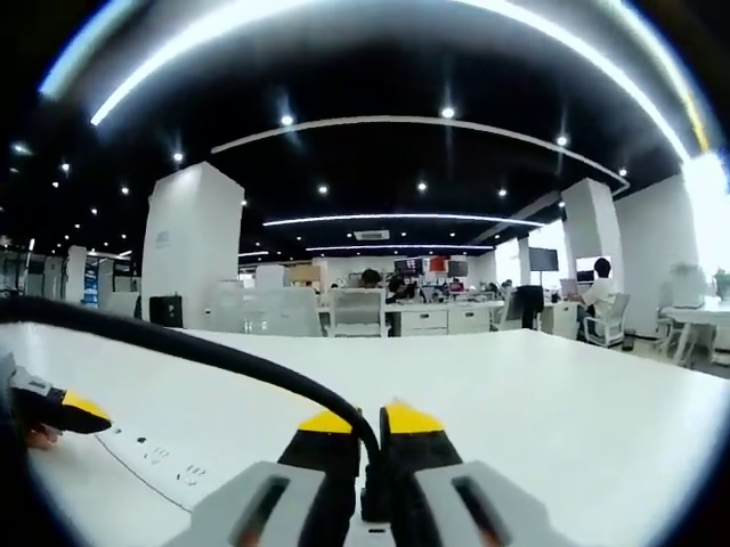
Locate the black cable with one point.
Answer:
(207, 352)

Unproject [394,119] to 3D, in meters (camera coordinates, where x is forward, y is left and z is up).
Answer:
(1.967, -0.255, 1.701)

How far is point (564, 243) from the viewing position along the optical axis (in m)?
3.974

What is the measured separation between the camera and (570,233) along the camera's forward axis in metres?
2.754

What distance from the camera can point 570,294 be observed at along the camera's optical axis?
227.1cm

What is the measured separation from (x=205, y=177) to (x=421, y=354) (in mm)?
2904

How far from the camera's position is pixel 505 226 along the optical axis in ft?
15.244

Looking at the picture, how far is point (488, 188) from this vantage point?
3717 mm

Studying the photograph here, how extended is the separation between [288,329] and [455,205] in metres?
4.588

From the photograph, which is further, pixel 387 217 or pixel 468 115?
pixel 387 217

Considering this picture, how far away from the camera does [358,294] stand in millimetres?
1920

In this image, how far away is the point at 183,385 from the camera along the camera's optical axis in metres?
0.247

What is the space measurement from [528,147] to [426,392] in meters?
3.669

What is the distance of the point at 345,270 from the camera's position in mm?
4899

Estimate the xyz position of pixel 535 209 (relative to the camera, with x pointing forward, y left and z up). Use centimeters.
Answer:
(389.3, -343.7, 164.0)

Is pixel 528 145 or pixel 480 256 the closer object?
pixel 528 145

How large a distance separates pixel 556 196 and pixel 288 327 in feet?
16.571

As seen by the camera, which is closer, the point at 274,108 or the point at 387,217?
the point at 274,108
